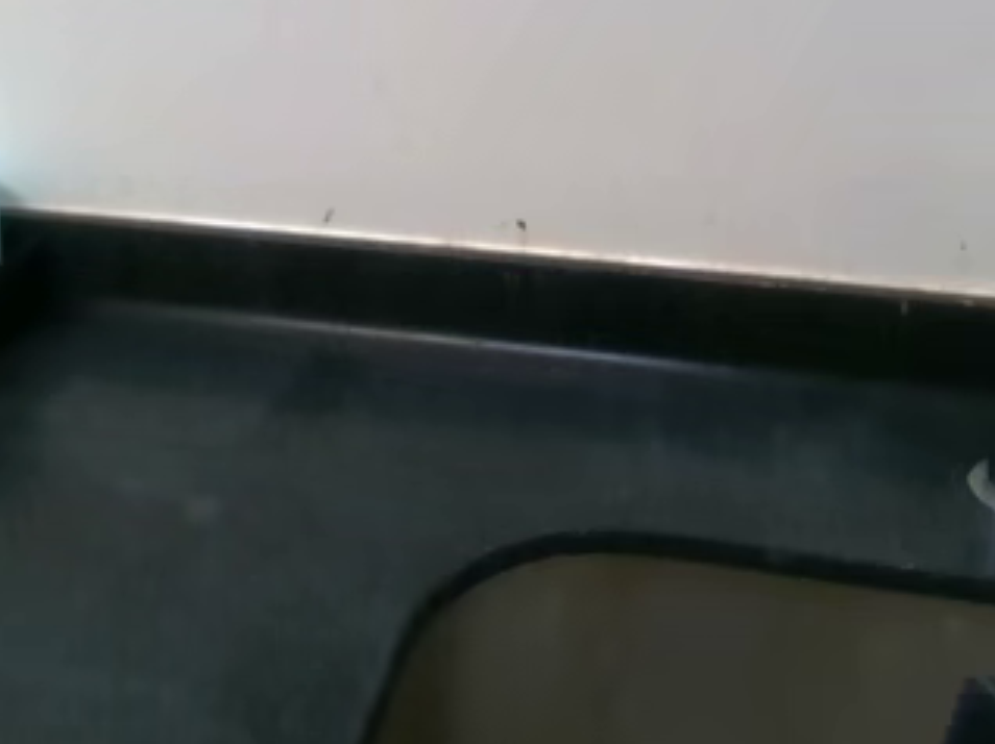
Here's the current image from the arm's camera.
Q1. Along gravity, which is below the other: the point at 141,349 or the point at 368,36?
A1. The point at 141,349 is lower.

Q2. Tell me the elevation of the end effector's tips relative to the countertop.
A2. The tips are 16.5 cm up.

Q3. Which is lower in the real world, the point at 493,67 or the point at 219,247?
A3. The point at 219,247 is lower.

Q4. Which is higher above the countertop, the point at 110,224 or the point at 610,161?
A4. The point at 610,161 is higher.

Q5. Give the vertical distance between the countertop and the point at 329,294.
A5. It's 1.8 cm up.

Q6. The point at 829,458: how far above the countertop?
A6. It's 0.0 cm up.

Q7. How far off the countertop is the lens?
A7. It's 24.1 cm up.

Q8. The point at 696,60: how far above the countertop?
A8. It's 13.9 cm up.

